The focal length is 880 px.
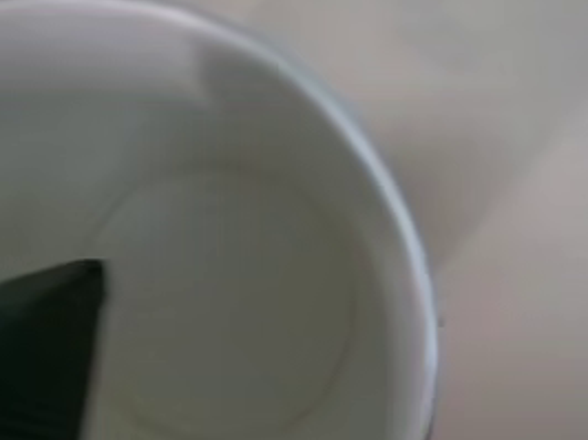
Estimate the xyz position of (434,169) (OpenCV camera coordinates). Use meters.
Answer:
(0.027, -0.010, 0.170)

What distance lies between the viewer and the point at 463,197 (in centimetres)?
16.9

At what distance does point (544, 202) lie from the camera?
167mm

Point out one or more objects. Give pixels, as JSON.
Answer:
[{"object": "cup", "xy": [237, 334]}]

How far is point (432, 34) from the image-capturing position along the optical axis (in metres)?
0.170

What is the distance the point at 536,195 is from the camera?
0.167m

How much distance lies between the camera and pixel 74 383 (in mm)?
91

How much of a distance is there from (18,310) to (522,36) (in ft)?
0.396

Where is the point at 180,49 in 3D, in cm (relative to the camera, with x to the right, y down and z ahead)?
(-1.2, -1.8, 9.4)

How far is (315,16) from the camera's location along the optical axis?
17.3 centimetres

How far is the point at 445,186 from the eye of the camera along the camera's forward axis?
169 millimetres

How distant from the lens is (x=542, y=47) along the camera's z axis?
0.168 metres
